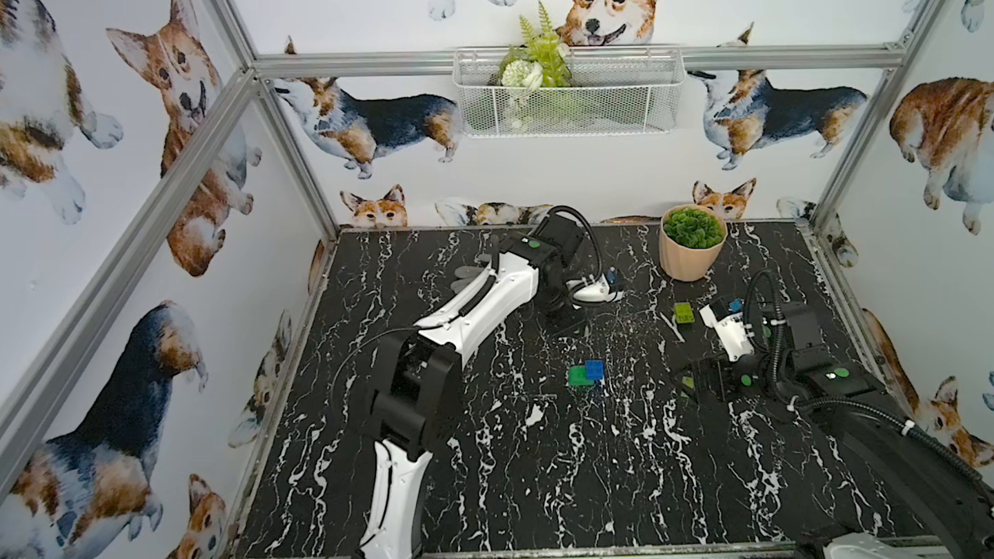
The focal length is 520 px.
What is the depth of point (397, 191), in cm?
121.6
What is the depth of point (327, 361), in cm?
101.4
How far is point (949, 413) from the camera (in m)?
0.895
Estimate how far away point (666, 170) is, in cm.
119.1
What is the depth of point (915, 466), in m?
0.494
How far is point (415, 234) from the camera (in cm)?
124.0
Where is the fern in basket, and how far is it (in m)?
(537, 74), 0.834 m
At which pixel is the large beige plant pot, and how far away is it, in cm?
(692, 236), 106.7 cm
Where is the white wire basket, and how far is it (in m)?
(613, 88), 0.860 m
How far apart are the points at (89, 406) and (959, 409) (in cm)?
127.0
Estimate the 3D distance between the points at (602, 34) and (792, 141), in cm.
48.7
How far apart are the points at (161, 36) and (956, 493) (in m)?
1.103
